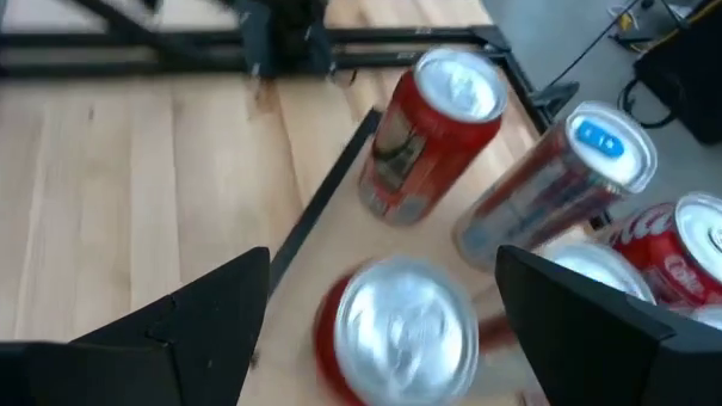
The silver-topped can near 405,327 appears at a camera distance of 6 in.
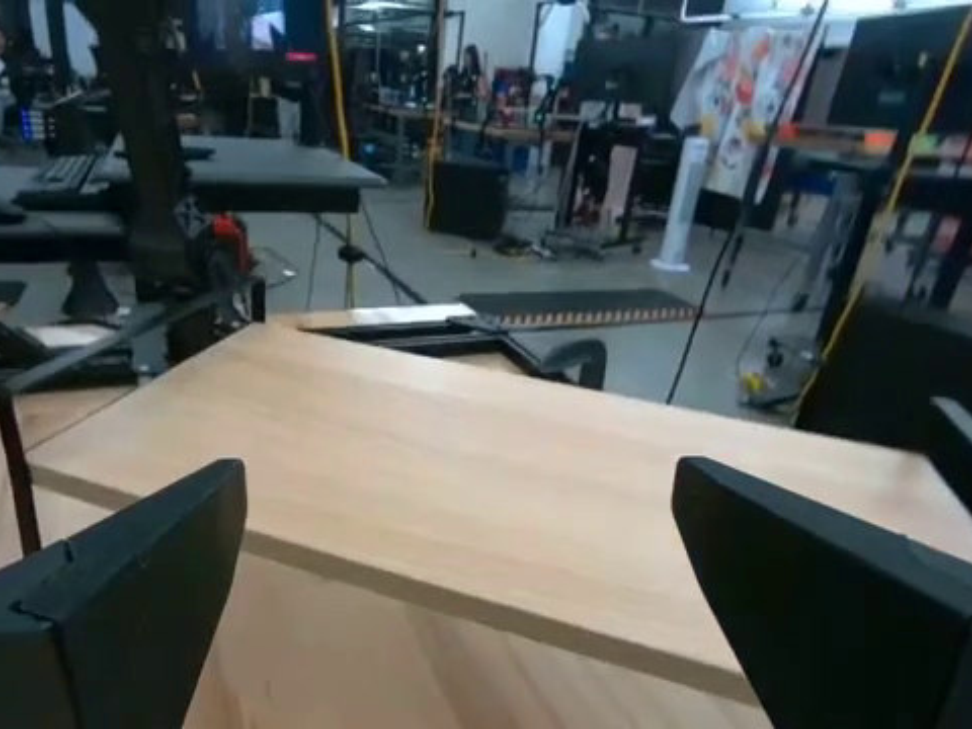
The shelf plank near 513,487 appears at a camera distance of 12 in.
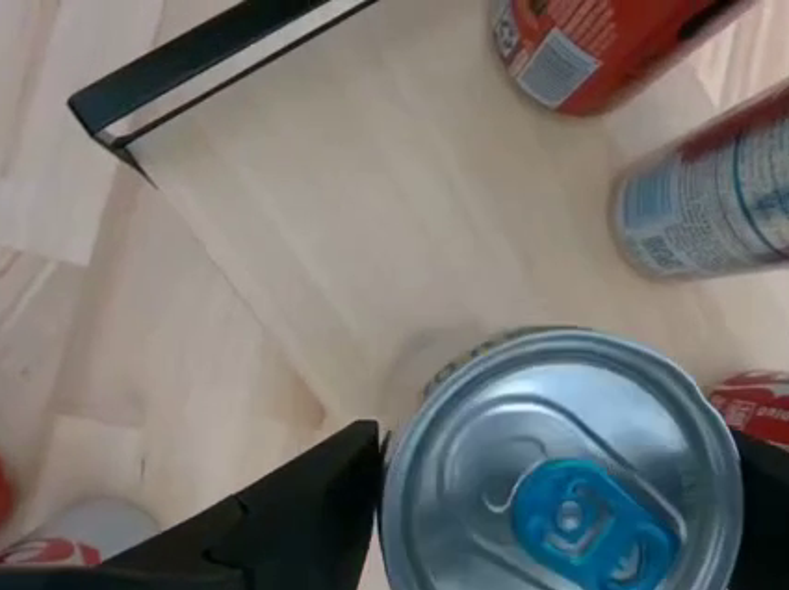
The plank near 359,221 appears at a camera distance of 8 in.
